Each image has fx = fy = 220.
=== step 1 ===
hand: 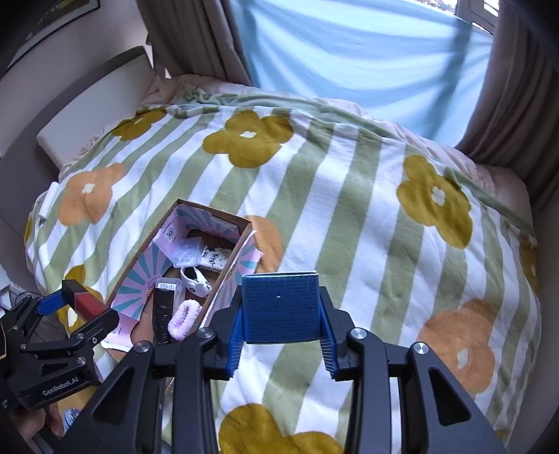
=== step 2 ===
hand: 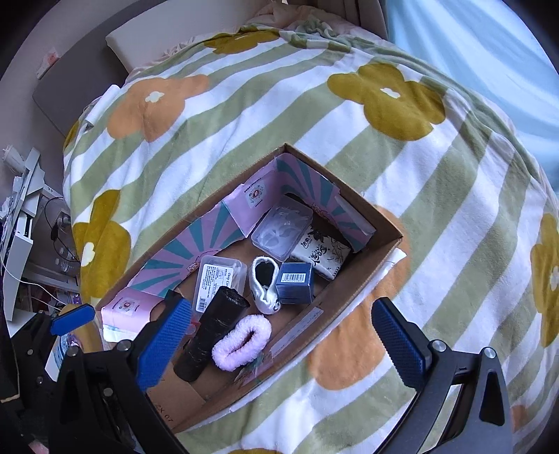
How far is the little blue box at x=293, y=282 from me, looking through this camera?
~23.4 centimeters

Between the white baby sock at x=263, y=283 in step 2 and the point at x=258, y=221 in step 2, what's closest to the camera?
the white baby sock at x=263, y=283 in step 2

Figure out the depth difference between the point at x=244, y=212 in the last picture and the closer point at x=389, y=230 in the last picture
~6.4 centimeters

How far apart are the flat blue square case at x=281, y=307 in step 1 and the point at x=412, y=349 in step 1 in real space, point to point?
~6.2 centimeters

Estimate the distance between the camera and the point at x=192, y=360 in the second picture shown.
~21.6 centimeters

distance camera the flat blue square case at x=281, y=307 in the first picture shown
~9.8 centimeters

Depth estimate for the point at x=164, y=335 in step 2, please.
~8.0 centimeters

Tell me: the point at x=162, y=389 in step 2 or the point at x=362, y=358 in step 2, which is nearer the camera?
the point at x=162, y=389 in step 2

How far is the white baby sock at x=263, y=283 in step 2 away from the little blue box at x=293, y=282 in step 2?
~3.8 centimeters

